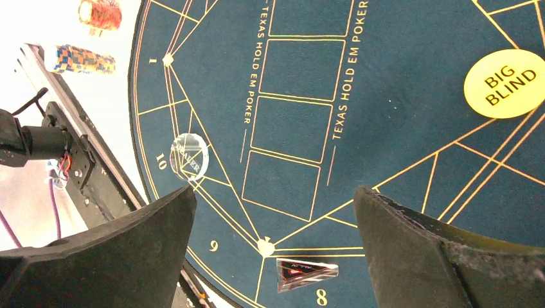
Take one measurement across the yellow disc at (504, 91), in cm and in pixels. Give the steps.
Actual size ≈ 5.1 cm
Opposite edges: (504, 50), (504, 118)
Size in the image = 118 − 50 = 68 px
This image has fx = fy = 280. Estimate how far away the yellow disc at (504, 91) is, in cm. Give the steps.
Depth = focal length × actual size / size in the image = 280 × 5.1 / 68 = 21.0 cm
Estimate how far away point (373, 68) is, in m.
0.26
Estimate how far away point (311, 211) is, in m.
0.29
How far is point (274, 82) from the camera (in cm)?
30.6
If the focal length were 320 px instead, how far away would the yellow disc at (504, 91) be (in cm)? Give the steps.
Depth = focal length × actual size / size in the image = 320 × 5.1 / 68 = 24.0 cm
